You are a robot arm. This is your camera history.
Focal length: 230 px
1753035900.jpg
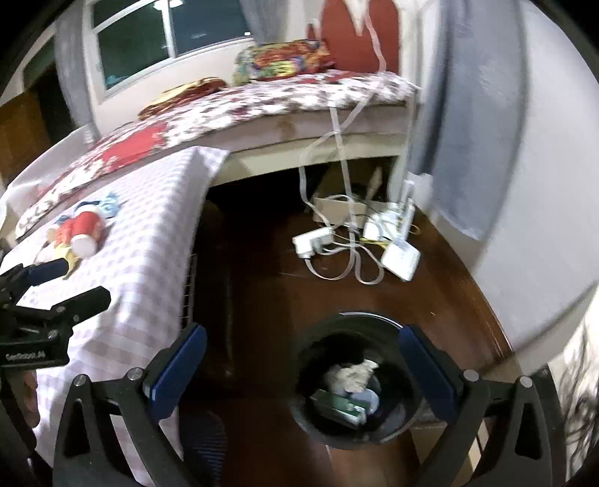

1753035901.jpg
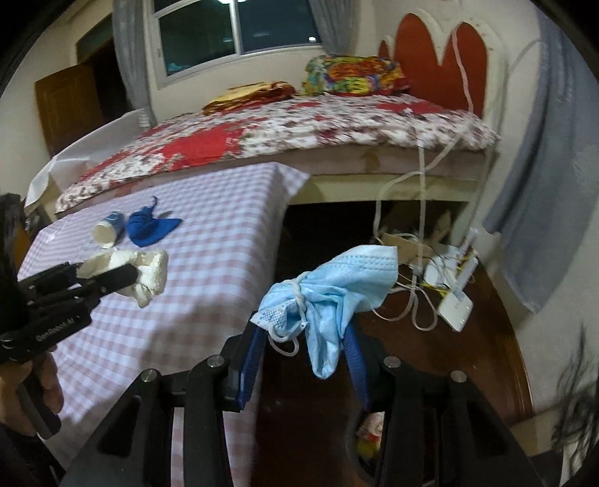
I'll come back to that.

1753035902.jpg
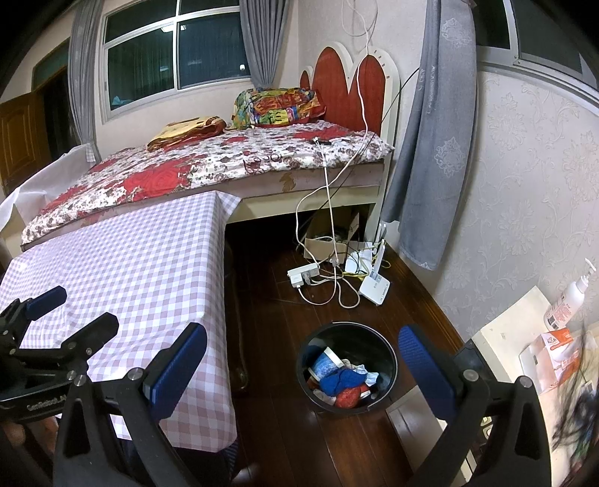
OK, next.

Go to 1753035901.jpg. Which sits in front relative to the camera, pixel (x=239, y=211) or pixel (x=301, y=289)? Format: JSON {"answer": "pixel (x=301, y=289)"}
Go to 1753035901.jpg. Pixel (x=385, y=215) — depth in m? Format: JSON {"answer_m": 0.904}
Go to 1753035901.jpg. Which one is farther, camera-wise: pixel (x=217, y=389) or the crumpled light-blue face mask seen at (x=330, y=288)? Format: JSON {"answer": "crumpled light-blue face mask seen at (x=330, y=288)"}
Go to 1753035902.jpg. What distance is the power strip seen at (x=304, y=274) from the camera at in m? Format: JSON {"answer_m": 0.960}
